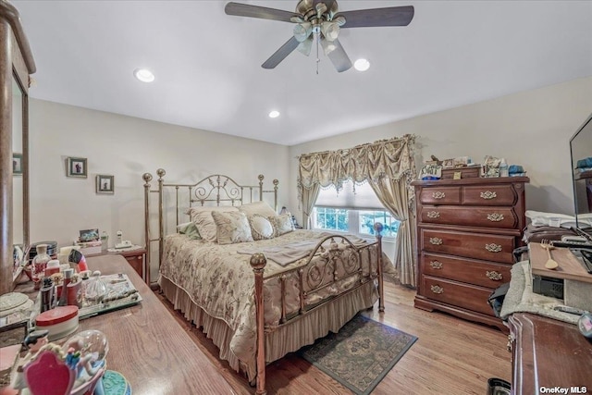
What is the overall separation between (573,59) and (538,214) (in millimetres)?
1382

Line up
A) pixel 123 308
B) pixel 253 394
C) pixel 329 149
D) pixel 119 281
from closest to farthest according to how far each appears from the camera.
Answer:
pixel 123 308 < pixel 119 281 < pixel 253 394 < pixel 329 149

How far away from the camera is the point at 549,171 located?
240cm

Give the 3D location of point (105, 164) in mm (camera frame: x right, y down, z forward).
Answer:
(-2363, -414, 2922)

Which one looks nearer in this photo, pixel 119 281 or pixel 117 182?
pixel 119 281

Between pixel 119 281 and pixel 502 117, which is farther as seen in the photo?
pixel 502 117

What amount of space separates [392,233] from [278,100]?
2564mm

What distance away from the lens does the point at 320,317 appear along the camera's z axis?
2.07 metres

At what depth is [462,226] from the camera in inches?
95.8

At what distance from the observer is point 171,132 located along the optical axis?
344 cm

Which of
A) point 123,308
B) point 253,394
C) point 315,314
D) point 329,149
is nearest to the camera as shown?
point 123,308

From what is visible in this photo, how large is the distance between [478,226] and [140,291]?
2.86 meters

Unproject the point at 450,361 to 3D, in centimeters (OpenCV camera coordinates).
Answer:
(124, 131, 187)

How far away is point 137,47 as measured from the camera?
2098mm

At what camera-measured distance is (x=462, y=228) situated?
243 cm

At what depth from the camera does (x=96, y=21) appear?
6.07ft

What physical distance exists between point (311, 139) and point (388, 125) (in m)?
1.48

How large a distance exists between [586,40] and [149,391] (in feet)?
11.3

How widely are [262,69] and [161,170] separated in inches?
70.9

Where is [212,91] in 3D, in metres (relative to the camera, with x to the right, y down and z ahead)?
(-0.99, -1.26, 2.78)

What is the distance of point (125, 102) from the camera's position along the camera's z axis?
2789mm

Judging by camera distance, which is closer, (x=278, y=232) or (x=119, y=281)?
(x=119, y=281)

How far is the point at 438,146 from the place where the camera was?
309 centimetres
